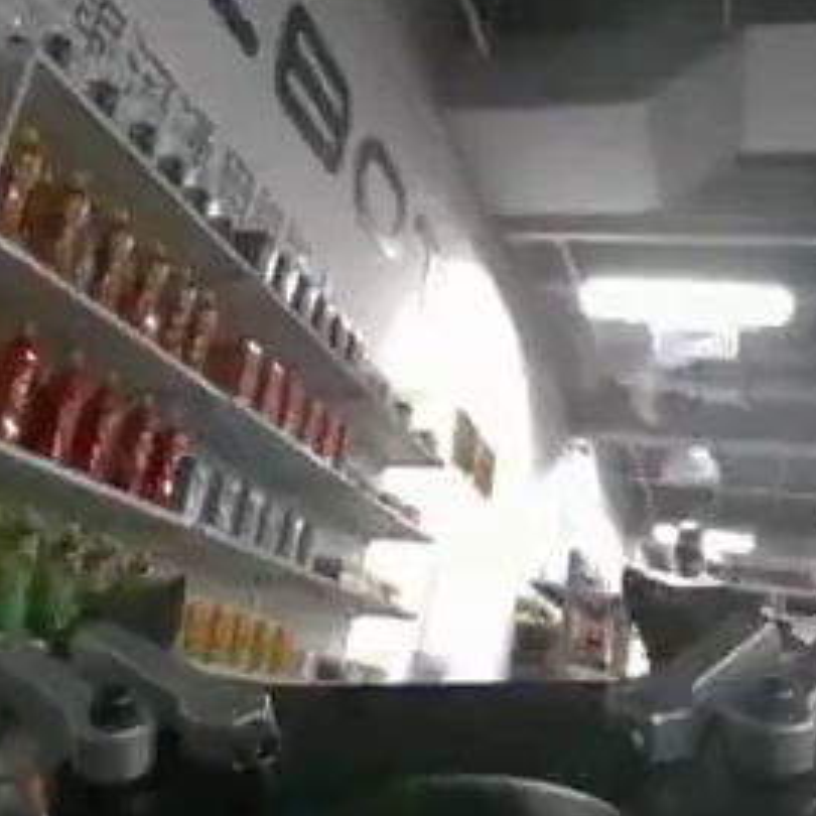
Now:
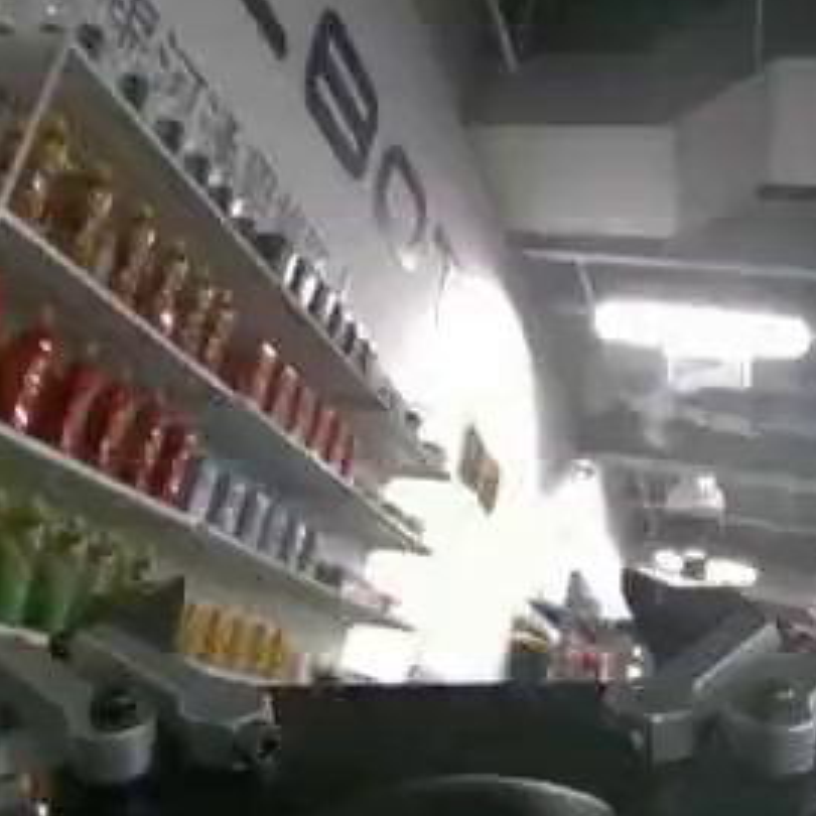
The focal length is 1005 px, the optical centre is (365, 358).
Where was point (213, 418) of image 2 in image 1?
[202, 419]
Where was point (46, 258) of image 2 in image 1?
[27, 269]
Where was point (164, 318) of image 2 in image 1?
[148, 323]
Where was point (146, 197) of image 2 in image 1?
[123, 204]
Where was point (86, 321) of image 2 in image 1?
[70, 330]
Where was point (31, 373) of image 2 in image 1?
[18, 384]
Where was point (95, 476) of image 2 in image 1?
[87, 482]
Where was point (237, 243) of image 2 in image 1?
[216, 243]
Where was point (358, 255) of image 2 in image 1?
[339, 247]
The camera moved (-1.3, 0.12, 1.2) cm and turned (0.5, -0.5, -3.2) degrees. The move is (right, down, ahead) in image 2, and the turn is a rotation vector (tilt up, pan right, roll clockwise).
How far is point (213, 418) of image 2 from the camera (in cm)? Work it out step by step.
In image 1: (202, 419)
Lens distortion: small
With the camera's turn undone = (202, 419) rotated by (-0.5, 0.5, 3.2) degrees = (208, 419)
Disparity in x = 208 − 213 = -5 px, too small to triangulate
Depth by eye ≈ 248.6 cm
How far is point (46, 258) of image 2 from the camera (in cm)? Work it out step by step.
In image 1: (27, 269)
Lens distortion: small
With the camera's turn undone = (27, 269) rotated by (-0.5, 0.5, 3.2) degrees = (42, 260)
Disparity in x = 42 − 46 = -4 px, too small to triangulate
Depth by eye ≈ 168.6 cm
